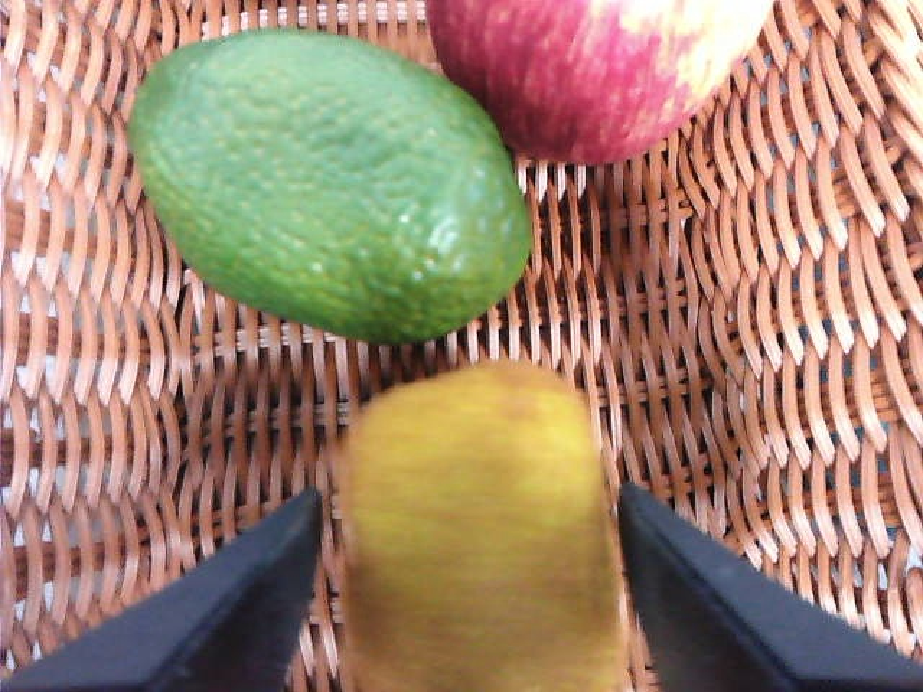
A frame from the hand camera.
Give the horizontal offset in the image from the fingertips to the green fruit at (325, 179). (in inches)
About 1.1 in to the left, I think.
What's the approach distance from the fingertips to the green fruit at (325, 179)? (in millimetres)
About 14 mm, forward only.
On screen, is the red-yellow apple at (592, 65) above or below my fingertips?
The red-yellow apple at (592, 65) appears above the fingertips in the image.
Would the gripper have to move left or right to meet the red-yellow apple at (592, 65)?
I'd say right.
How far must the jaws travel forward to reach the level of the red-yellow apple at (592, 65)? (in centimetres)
Something like 2.5 cm.
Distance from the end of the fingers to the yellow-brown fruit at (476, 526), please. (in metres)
The gap is 0.014 m.
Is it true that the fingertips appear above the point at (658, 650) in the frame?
Yes.
